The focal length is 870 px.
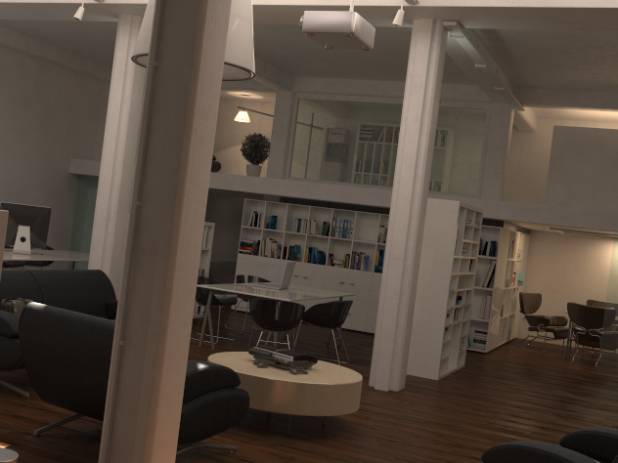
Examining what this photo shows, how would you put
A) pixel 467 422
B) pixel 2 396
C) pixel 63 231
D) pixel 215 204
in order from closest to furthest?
pixel 2 396 < pixel 467 422 < pixel 63 231 < pixel 215 204

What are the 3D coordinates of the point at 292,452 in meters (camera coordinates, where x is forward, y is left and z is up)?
(7.87, 0.15, -2.00)

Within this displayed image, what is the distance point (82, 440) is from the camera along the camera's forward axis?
7340 millimetres

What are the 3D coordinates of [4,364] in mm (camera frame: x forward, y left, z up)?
(8460, 3016, -1323)

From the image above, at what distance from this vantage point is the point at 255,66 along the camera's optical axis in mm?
17373

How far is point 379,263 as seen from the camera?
58.8ft

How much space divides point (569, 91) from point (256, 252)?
722cm

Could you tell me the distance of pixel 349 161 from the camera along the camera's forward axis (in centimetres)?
1892

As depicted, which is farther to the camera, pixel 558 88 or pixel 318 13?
pixel 558 88

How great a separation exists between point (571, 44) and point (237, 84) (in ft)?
27.7

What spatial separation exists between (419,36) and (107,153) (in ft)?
16.8

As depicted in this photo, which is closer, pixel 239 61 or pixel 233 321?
pixel 239 61

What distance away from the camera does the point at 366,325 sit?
18.0 meters

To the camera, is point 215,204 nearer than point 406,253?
No

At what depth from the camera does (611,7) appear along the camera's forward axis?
10.2m

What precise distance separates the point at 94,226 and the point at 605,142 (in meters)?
10.2

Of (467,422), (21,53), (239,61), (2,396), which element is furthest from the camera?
(21,53)

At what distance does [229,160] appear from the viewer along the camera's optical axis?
2417 centimetres

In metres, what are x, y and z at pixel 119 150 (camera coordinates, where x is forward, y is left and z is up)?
(13.37, 2.95, 1.26)

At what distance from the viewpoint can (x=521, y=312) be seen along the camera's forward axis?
19.5m

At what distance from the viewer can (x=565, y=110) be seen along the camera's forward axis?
64.7 feet

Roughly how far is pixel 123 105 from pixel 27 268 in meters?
7.43

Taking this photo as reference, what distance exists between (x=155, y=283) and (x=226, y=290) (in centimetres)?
741
